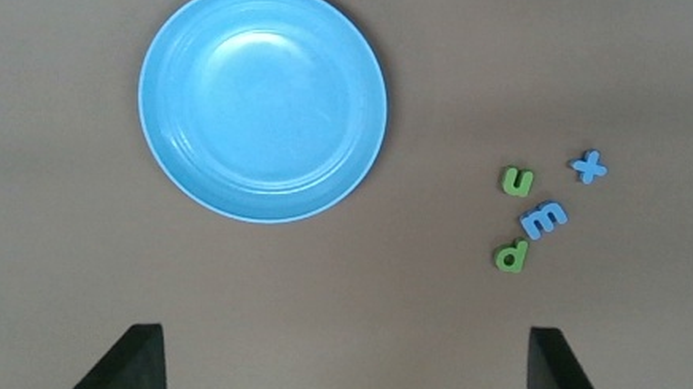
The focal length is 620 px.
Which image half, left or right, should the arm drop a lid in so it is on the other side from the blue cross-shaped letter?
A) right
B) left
B
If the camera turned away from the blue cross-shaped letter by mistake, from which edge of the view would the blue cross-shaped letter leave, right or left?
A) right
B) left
A
